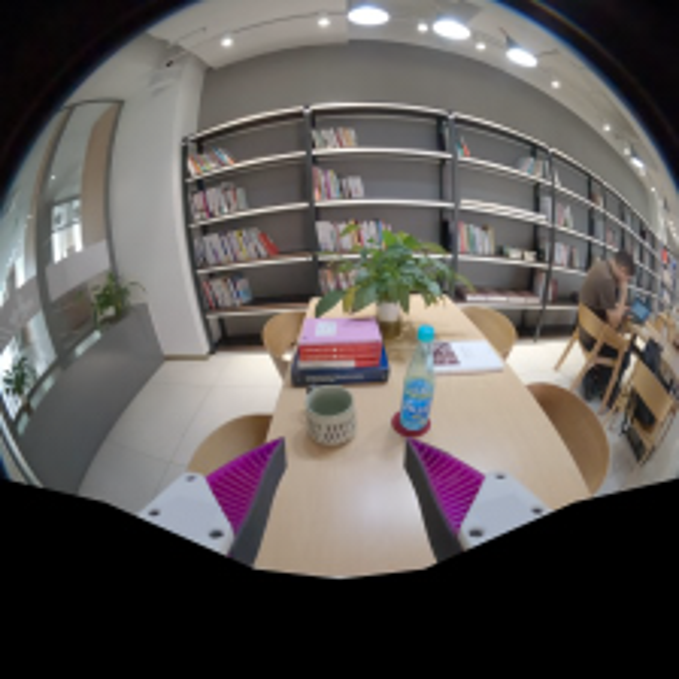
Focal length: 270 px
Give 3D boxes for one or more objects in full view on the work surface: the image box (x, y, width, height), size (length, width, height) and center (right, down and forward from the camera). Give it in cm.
ceramic mug: [306, 385, 49, 61]; [10.0, 9.4, 9.5]; [-1.9, 16.1, 52.6] cm

